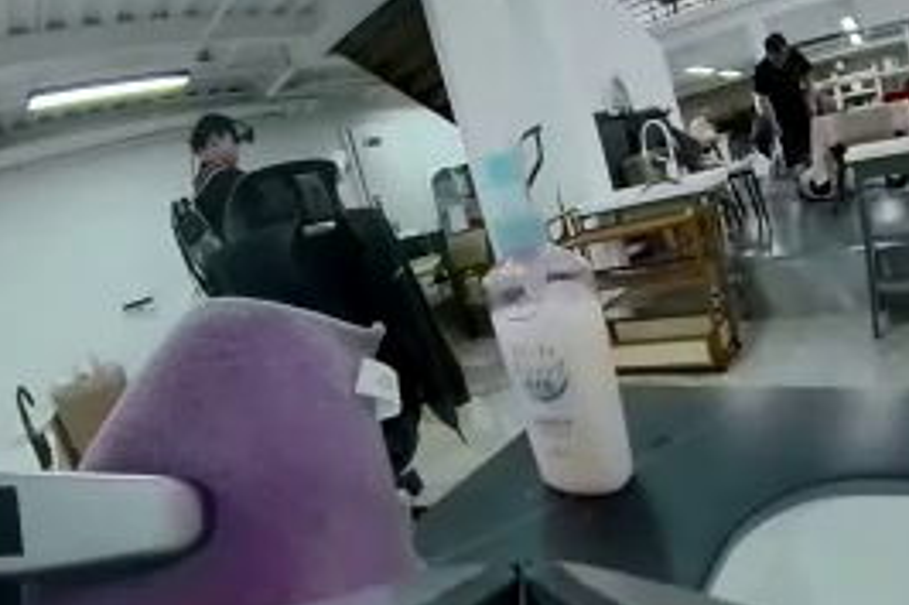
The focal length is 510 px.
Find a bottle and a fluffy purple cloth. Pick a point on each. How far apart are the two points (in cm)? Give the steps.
Bottle: pixel (551, 326), depth ≈ 25.4 cm
Fluffy purple cloth: pixel (247, 405), depth ≈ 16.1 cm
Gap in the image plane ≈ 11.0 cm
Depth gap = 25.4 − 16.1 = 9.3 cm
Distance = √(gap in the image plane² + depth gap²) = √(11.0² + 9.3²) = 14.4 cm
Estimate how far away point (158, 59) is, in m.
3.27
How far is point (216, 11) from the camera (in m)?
3.21
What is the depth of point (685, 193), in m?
2.24
